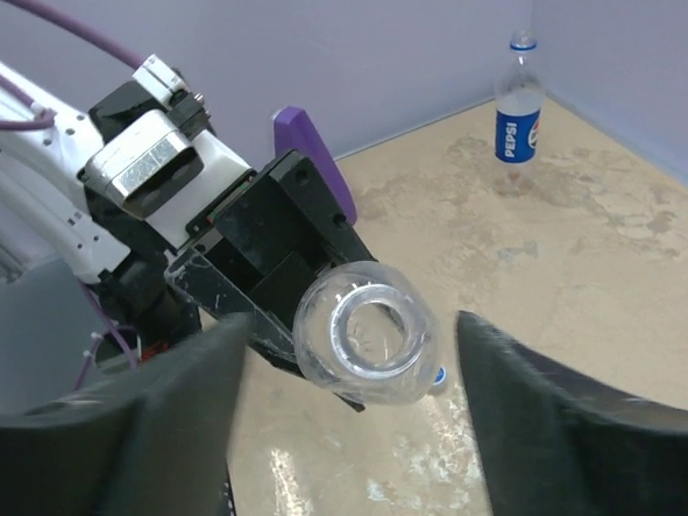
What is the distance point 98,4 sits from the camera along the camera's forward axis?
623 millimetres

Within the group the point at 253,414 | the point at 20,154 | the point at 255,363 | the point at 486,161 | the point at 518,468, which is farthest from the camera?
the point at 486,161

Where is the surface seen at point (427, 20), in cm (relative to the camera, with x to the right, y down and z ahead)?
(14.6, -41.3, 79.5)

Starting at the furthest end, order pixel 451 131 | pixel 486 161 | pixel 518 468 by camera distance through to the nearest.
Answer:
pixel 451 131
pixel 486 161
pixel 518 468

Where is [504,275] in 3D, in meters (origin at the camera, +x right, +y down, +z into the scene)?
(0.210, 0.023, 0.593)

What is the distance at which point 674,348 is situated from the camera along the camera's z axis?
1.577 feet

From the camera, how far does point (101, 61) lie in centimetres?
66.8

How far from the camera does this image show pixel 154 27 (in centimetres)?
66.2

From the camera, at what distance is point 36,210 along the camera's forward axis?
0.479 metres

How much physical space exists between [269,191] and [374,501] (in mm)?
345

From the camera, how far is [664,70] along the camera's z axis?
635mm

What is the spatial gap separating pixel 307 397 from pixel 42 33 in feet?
1.956

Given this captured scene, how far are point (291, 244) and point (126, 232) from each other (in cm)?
16.7

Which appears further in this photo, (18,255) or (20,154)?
(18,255)

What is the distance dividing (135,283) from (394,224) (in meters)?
0.368

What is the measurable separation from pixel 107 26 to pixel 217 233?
561 millimetres

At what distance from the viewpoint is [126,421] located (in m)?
0.072

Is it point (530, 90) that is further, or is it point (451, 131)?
point (451, 131)

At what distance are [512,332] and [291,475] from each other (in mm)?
298

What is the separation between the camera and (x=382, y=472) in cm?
46.1

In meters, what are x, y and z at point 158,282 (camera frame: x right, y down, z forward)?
(-0.227, 0.030, 0.567)

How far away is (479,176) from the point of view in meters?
0.734

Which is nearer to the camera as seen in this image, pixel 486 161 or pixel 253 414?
pixel 253 414
